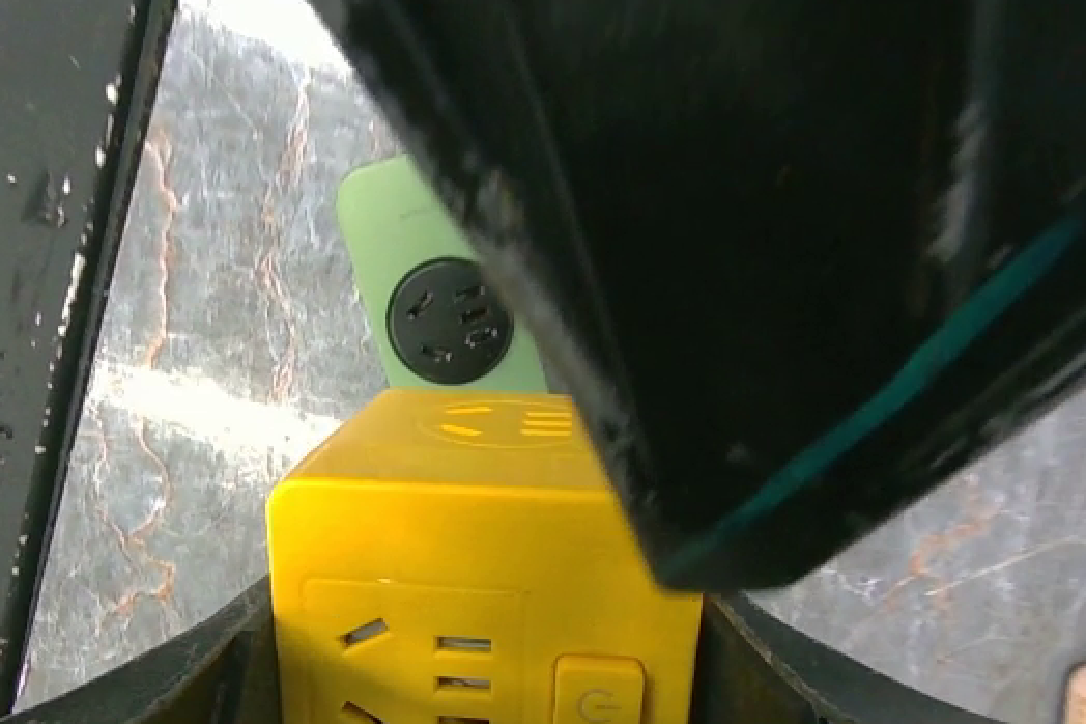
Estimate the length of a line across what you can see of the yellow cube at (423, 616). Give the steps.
Actual span: about 5.6 cm
Edge pixels: (274, 604), (696, 639)
Apparent span = sqrt((696 - 274)^2 + (639 - 604)^2) = 423 px
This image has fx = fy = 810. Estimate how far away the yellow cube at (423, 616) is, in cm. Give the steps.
Depth = focal length * actual span / apparent span = 810 * 5.6 / 423 = 10.7 cm
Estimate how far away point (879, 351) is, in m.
0.050
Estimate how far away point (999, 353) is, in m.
0.048
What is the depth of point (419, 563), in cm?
10.5
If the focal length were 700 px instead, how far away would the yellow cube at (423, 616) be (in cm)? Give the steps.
Depth = focal length * actual span / apparent span = 700 * 5.6 / 423 = 9.3 cm
